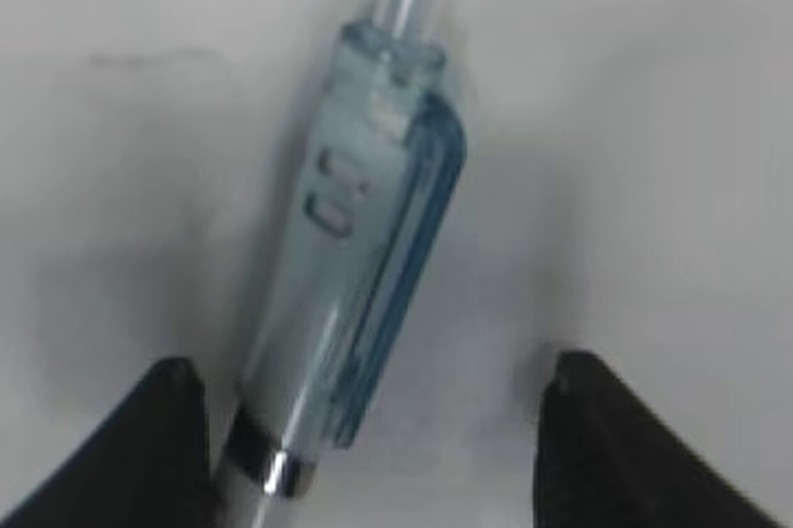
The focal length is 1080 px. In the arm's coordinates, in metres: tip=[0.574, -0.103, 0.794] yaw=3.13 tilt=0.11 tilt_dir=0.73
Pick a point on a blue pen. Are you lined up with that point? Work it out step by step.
Blue pen: at (353, 271)
Where the gripper would land: (366, 387)
Error right in the image ≈ -0.001 m
Error up in the image ≈ 0.017 m
Image right, in the arm's axes = (cos(yaw), sin(yaw)) = (cos(3.13), sin(3.13)) = (-1.000, 0.012)
Image up, in the arm's axes = (-sin(yaw), cos(yaw)) = (-0.012, -1.000)
Move = error right * image right + error up * image up = -0.001 * (-1.000, 0.012) + 0.017 * (-0.012, -1.000) = (0.001, -0.017) m
Goal = tip + move = (0.574, -0.103) + (0.001, -0.017) = (0.575, -0.120) m
Distance to move = sqrt(0.001^2 + (-0.017)^2) = 0.017 m
Lined up (within 0.02 m)? 0.017 < 0.02, so yes
